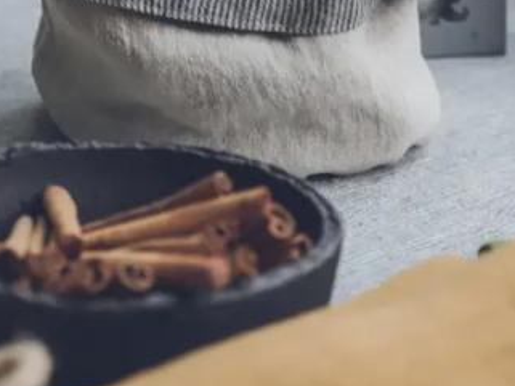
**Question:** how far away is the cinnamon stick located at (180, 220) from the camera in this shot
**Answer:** From the lens, the cinnamon stick located at (180, 220) is about 38.4 inches away.

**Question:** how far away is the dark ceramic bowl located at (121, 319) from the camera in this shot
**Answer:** From the lens, the dark ceramic bowl located at (121, 319) is about 35.6 inches away.

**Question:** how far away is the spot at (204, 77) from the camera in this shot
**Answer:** From the lens, the spot at (204, 77) is about 42.8 inches away.

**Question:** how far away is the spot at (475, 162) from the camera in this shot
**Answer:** From the lens, the spot at (475, 162) is about 45.3 inches away.

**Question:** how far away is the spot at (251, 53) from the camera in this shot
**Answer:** From the lens, the spot at (251, 53) is about 42.8 inches away.

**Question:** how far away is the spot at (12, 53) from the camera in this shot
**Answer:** From the lens, the spot at (12, 53) is about 51.0 inches away.

